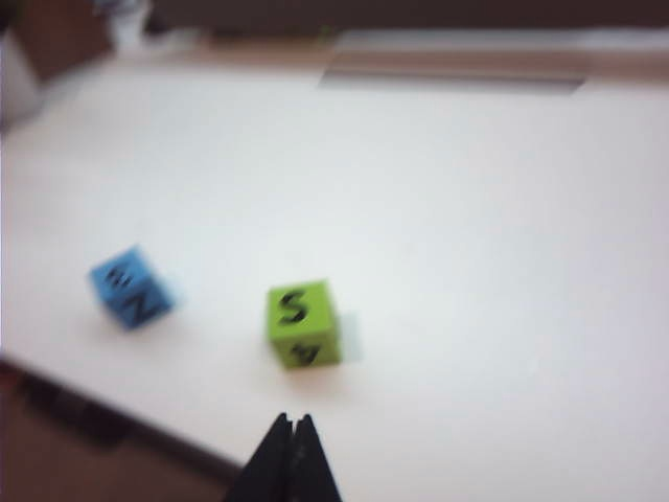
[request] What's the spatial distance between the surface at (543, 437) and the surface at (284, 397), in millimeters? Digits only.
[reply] 195
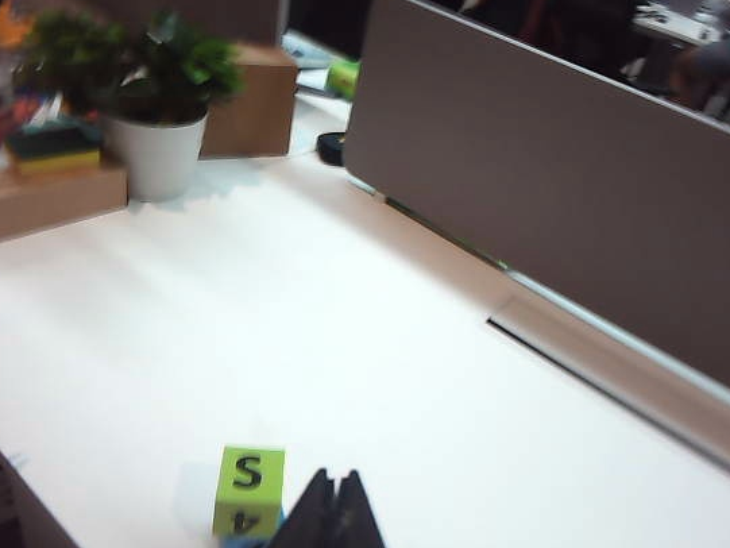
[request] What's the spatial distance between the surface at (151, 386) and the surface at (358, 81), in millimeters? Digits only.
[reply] 604
